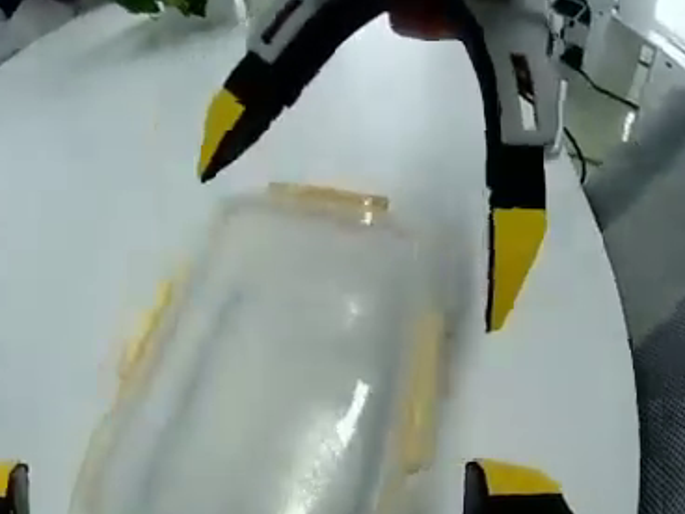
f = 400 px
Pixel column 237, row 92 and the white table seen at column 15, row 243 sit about 0.26 metres from each other.
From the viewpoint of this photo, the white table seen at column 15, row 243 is 0.26 metres away.
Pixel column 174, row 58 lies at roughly 0.54 metres from the camera.
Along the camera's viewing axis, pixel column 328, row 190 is 0.32 metres out.
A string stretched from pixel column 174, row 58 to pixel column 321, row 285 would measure 0.51 metres.
